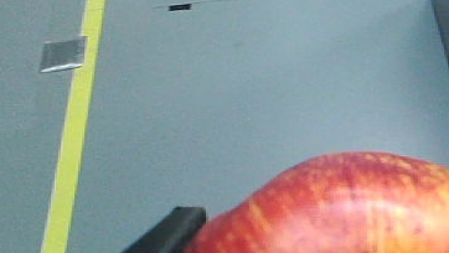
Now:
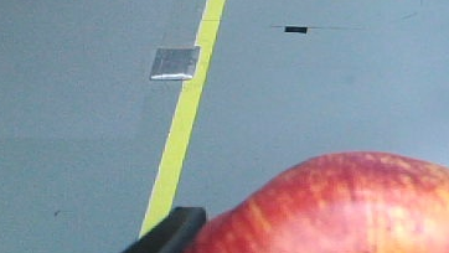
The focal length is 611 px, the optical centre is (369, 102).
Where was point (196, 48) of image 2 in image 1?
[83, 38]
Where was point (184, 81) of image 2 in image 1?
[74, 69]
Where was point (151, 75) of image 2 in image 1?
[41, 68]
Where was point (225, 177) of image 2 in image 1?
[126, 150]
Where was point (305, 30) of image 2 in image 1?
[189, 6]
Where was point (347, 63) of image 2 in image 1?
[233, 31]
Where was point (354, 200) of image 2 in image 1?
moved
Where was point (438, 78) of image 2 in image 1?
[319, 32]
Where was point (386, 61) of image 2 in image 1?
[269, 24]
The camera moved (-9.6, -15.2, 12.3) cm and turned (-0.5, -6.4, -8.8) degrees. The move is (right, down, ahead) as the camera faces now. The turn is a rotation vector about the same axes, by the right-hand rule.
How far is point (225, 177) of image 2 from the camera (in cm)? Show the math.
Same point in image 1: (126, 150)
Lens distortion: small
With the camera's turn undone = (126, 150) rotated by (0.5, 6.4, 8.8) degrees = (198, 112)
Shift in y = 112 - 177 = -65 px
Pixels from centre = 112 - 102 = 10 px
Depth = (focal length · move down - pixels from centre · move ahead) / shift = (611 · (-15.2) - 10 · 12.3) / (-65) = (-9287.2 - 123) / (-65) = -9410.2 / (-65) = 144.8 cm
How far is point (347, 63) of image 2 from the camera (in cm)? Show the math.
Same point in image 1: (233, 31)
Lens distortion: small
With the camera's turn undone = (233, 31) rotated by (0.5, 6.4, 8.8) degrees = (315, 12)
Shift in y = 12 - 63 = -51 px
Pixels from centre = 12 - 102 = -90 px
Depth = (focal length · move down - pixels from centre · move ahead) / shift = (611 · (-15.2) - (-90) · 12.3) / (-51) = (-9287.2 - (-1107)) / (-51) = -8180.2 / (-51) = 160.4 cm
